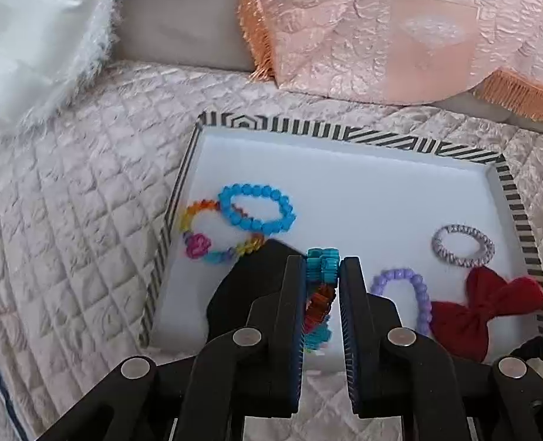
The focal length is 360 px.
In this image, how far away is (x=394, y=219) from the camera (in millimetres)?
327

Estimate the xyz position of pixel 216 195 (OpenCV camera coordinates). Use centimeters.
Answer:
(-5.1, -2.2, 33.1)

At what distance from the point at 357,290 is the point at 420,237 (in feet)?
0.813

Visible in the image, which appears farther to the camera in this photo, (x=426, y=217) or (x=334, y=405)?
(x=426, y=217)

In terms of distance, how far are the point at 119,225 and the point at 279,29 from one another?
27.5 centimetres

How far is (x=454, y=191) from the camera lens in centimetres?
34.8

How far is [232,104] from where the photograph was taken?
1.331 feet

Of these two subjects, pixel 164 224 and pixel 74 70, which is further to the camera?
pixel 74 70

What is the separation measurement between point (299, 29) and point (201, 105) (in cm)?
14.4

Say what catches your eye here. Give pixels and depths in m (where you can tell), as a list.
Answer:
- purple bead bracelet (404,280)
- rainbow bracelet (199,236)
- blue bead bracelet (257,208)
- red bow (486,303): 0.263 m
- striped-rim white tray (512,194): 0.316 m
- silver hair tie (462,244)

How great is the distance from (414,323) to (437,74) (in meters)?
0.285

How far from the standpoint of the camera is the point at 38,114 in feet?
1.117

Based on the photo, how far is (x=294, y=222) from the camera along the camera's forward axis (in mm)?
320

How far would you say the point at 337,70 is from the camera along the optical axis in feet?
1.337

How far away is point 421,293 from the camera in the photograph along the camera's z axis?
284mm

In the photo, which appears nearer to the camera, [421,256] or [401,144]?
[421,256]

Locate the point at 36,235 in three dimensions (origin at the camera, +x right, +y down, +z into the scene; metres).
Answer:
(-0.230, 0.021, 0.300)

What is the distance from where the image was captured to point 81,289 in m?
0.280
